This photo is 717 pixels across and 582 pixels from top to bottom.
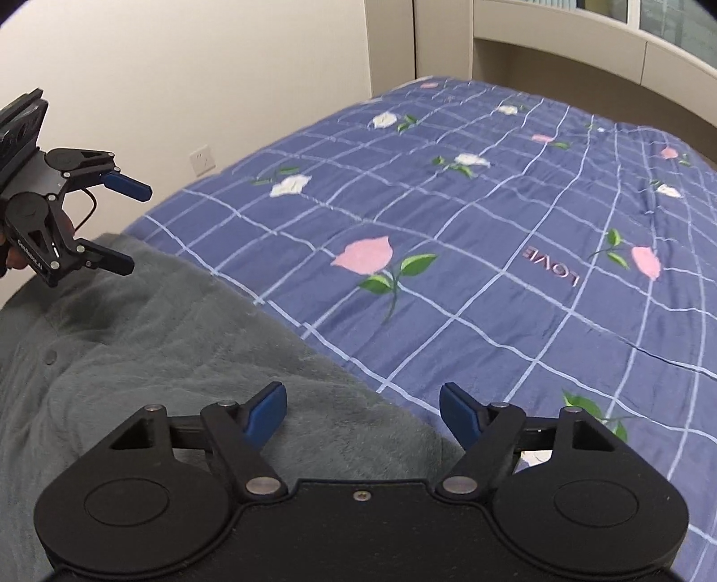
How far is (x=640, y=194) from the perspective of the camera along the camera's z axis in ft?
1.120

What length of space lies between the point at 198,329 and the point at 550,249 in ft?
1.003

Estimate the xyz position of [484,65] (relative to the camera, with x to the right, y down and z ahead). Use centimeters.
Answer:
(52.0, -105.7, 110.4)

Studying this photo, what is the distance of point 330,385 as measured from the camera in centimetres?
18.5

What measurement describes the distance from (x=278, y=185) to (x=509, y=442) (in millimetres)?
377

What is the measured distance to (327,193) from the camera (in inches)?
13.77

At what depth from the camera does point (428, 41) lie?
1.095m

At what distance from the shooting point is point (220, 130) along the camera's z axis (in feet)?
3.383

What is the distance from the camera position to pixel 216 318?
0.727 ft

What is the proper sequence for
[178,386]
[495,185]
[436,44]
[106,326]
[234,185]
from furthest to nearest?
1. [436,44]
2. [234,185]
3. [495,185]
4. [106,326]
5. [178,386]

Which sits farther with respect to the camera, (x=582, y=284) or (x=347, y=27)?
(x=347, y=27)

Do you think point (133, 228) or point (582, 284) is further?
point (133, 228)

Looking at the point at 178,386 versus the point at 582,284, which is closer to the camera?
the point at 178,386

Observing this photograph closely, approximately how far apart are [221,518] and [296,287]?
0.727 feet

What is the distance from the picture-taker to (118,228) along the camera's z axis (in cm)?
90.3

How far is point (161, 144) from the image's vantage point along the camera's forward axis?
2.916ft

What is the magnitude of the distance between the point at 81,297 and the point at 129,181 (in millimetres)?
124

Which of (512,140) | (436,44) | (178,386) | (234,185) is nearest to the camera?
(178,386)

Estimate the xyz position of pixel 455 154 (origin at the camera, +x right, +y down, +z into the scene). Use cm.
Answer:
(12.2, -20.5, 40.1)

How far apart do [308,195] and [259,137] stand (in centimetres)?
106.9

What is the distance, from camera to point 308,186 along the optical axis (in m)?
0.364

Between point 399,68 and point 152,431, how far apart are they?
1.700 m

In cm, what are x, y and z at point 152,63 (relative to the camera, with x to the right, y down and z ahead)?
(-67.6, -78.0, 68.4)
